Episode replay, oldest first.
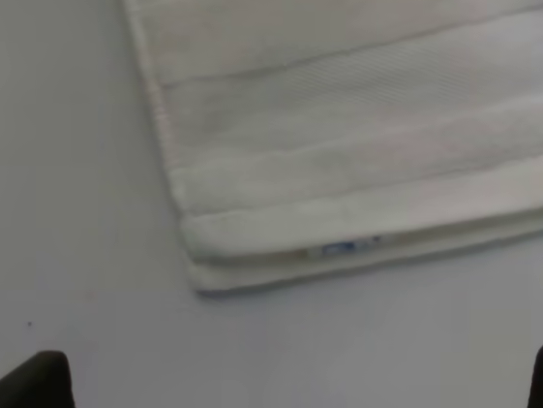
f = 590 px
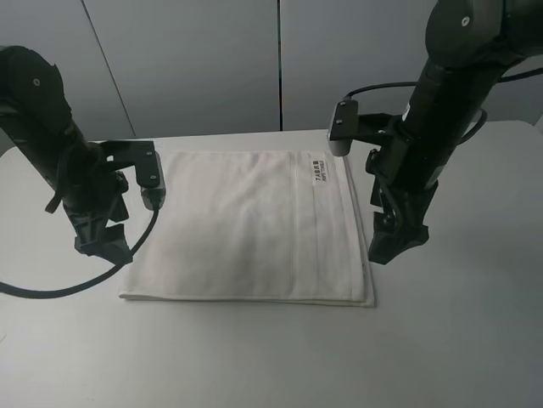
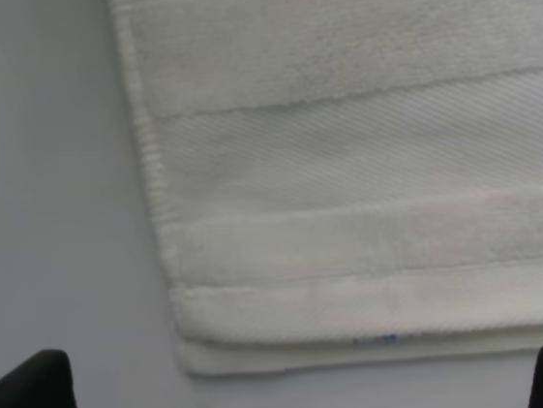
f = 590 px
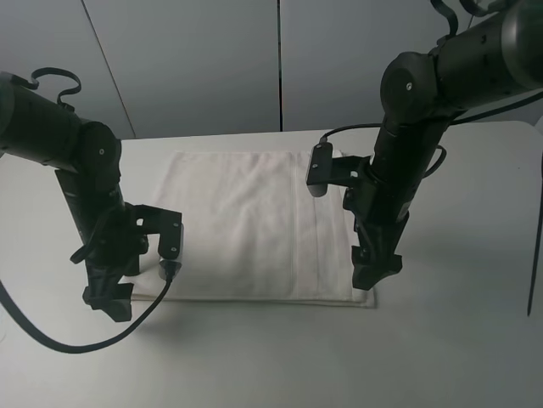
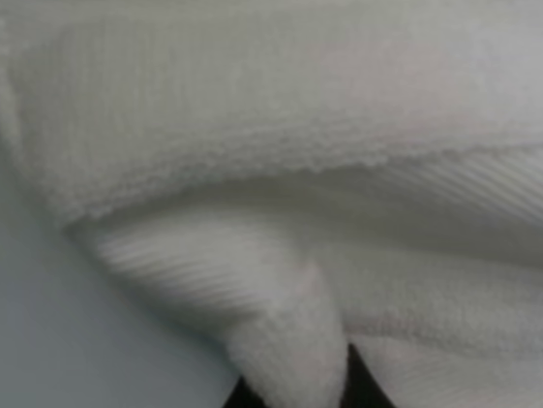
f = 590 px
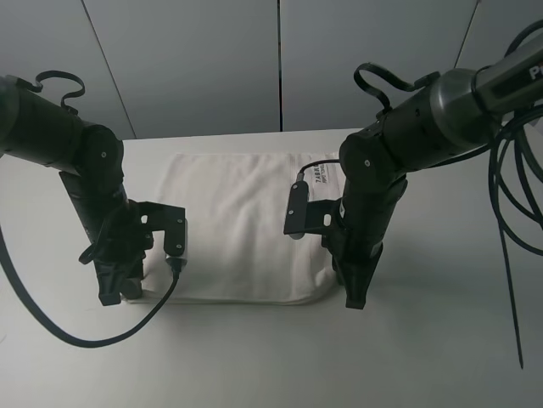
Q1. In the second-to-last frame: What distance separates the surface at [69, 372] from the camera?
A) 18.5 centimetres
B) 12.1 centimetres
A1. B

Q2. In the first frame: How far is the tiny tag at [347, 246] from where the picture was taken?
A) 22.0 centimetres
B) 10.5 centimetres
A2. A

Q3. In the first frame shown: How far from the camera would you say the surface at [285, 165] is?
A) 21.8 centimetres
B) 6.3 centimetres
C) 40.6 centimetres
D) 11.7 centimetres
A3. A

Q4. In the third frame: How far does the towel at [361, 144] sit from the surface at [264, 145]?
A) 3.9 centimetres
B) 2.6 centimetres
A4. B

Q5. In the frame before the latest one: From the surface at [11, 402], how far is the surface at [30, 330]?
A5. 1.9 centimetres

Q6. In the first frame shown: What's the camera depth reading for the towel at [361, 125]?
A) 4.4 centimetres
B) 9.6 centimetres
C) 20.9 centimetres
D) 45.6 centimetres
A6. C

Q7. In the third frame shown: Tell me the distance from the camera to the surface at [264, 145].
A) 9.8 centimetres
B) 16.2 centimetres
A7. B

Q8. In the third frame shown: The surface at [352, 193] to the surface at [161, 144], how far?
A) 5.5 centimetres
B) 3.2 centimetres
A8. A

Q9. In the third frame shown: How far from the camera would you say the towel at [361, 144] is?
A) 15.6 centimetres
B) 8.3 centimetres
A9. A

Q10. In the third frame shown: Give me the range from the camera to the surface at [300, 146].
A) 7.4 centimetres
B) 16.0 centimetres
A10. B

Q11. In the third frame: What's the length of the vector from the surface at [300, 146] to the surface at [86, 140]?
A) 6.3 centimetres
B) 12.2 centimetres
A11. A

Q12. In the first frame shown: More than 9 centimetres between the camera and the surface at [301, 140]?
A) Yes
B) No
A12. A

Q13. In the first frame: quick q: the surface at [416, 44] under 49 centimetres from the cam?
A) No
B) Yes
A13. B

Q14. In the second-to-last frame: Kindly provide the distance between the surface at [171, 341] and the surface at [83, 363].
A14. 1.9 centimetres

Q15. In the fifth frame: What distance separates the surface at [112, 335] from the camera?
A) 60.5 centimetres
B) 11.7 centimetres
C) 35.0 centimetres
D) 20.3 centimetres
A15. B

